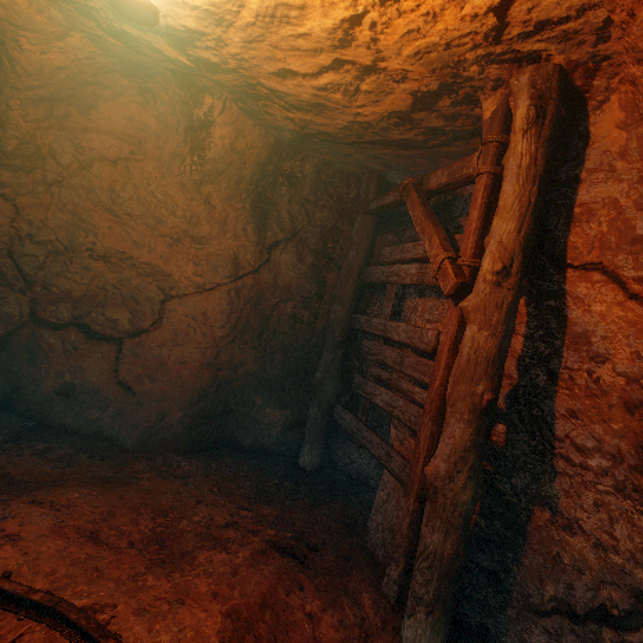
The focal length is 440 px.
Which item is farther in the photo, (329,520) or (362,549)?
(329,520)

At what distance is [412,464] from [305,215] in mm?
4201

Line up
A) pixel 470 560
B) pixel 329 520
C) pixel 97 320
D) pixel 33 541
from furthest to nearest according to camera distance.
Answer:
pixel 97 320 → pixel 329 520 → pixel 470 560 → pixel 33 541

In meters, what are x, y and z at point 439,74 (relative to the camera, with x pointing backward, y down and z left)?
(-3.81, -2.19, -1.05)

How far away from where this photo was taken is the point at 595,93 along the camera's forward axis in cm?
328

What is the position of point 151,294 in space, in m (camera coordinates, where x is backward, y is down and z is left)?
(-6.10, -0.38, 2.31)

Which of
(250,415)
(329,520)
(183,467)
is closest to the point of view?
(329,520)

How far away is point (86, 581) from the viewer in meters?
3.24

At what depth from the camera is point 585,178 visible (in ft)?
11.2

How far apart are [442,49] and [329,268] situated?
396 centimetres

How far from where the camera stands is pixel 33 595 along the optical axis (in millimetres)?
2894

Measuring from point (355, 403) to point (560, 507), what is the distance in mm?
3927

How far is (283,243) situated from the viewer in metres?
6.74

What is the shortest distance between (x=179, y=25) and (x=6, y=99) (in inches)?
101

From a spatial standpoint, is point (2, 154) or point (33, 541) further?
point (2, 154)

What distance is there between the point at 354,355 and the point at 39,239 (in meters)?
4.60

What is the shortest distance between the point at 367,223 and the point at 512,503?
13.9 ft

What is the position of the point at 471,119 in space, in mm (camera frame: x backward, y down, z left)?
(-4447, -2084, -1553)

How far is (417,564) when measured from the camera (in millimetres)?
3490

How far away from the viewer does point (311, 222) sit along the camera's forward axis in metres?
6.86

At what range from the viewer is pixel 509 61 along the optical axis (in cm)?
340

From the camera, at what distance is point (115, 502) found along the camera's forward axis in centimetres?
426
